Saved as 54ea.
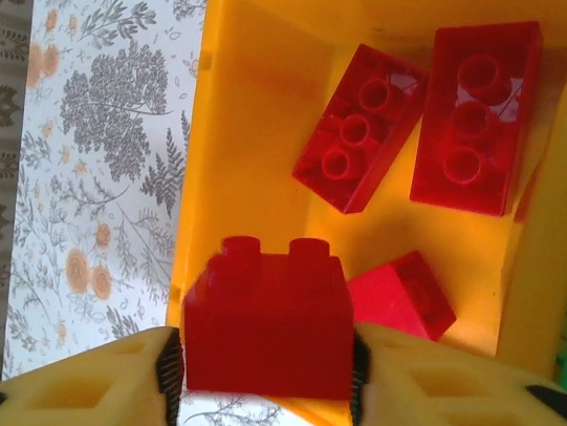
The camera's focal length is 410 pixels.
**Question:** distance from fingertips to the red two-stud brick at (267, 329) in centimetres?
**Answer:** Approximately 1.6 cm

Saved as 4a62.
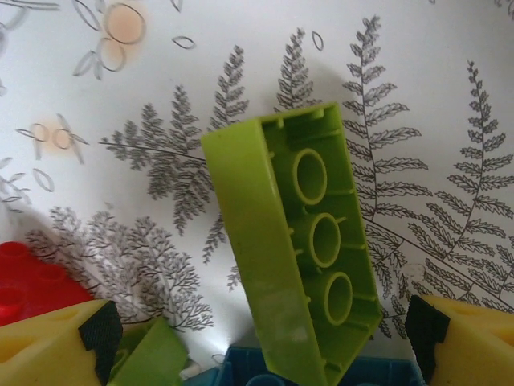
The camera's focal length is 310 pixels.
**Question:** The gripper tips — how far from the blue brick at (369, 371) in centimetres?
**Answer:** Approximately 4.4 cm

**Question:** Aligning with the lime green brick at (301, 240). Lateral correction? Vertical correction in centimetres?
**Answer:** Right by 0.9 cm; up by 3.0 cm

